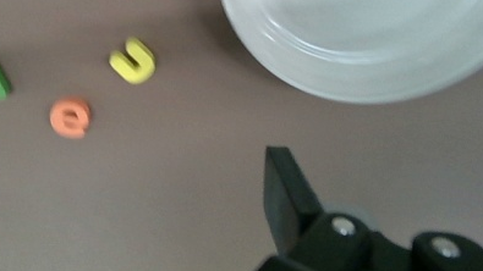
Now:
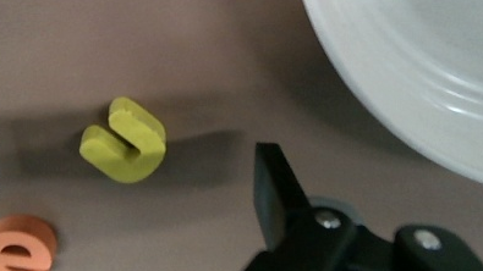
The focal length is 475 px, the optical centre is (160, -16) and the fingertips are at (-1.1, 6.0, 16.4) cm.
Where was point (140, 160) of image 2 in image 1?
[141, 71]
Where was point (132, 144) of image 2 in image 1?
[137, 62]
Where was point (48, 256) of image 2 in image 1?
[86, 119]
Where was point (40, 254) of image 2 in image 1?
[83, 117]
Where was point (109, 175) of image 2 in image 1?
[124, 77]
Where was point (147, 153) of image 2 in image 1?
[145, 68]
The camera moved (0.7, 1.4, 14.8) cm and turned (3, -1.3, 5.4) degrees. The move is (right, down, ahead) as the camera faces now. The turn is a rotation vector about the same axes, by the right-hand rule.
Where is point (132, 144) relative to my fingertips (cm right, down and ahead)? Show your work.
In image 1: (137, 62)
Lens distortion: small
Corrected for the turn = (137, 62) rotated by (-3, 1.3, -5.4) degrees = (156, 89)
Shift in y = 89 - 144 = -55 px
Pixels from centre = 89 - (-16) = 105 px
Depth = (focal length * move down - pixels from centre * move ahead) / shift = (475 * 1.4 - 105 * 14.8) / (-55) = (665 - 1554) / (-55) = -889 / (-55) = 16.2 cm
Right of the camera = (x - centre x) * depth / focal length = (132 - 160) * 16.2 / 475 = -1.0 cm
Down from the camera = (y - centre y) * depth / focal length = (144 - (-16)) * 16.2 / 475 = 5.5 cm
From the fingertips = (right, down, depth) - fingertips = (-1.0, 5.5, 16.2) - (-1.1, 6.0, 16.4) = (0.1, -0.5, -0.2) cm
Would closing now pinch that exact spot? yes
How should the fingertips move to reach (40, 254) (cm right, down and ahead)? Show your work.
In image 1: (83, 117)
Lens distortion: small
Corrected for the turn = (83, 117) rotated by (-3, 1.3, -5.4) degrees = (107, 150)
Shift in y = 150 - 254 = -104 px
Pixels from centre = 150 - (-16) = 166 px
Depth = (focal length * move down - pixels from centre * move ahead) / shift = (475 * 1.4 - 166 * 14.8) / (-104) = (665 - 2456.8) / (-104) = -1791.8 / (-104) = 17.2 cm
Right of the camera ≈ -4.4 cm
Down from the camera ≈ 9.9 cm
From the fingertips = (right, down, depth) - fingertips = (-4.4, 9.9, 17.2) - (-1.1, 6.0, 16.4) = (-3.3, 3.9, 0.8) cm
Would closing now pinch that exact spot? no
